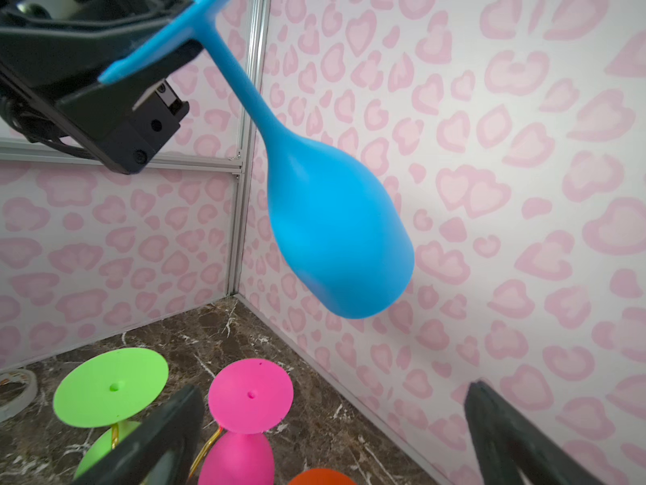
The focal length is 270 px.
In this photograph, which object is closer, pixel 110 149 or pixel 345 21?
pixel 110 149

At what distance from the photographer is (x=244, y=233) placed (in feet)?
2.890

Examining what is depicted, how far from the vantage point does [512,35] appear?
396mm

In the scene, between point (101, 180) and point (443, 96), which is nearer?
point (443, 96)

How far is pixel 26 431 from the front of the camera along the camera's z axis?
1.514 feet

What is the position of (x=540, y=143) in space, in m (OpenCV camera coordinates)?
(0.323, -0.137, 0.389)

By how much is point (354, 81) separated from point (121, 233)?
630 mm

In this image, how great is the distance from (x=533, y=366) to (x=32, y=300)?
0.965 m

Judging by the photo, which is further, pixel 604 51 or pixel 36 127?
pixel 604 51

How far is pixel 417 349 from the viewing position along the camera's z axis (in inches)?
21.58

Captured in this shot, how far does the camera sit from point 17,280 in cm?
56.2

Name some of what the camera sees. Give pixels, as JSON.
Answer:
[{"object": "blue wine glass", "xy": [334, 235]}]

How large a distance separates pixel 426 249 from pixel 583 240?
224 mm

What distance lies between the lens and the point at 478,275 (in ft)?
1.512

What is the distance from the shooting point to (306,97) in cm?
65.6

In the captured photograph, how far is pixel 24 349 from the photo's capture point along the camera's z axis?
60.8 cm

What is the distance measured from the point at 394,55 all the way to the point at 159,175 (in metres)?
0.587

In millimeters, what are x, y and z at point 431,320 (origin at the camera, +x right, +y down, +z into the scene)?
(213, 143, 522)
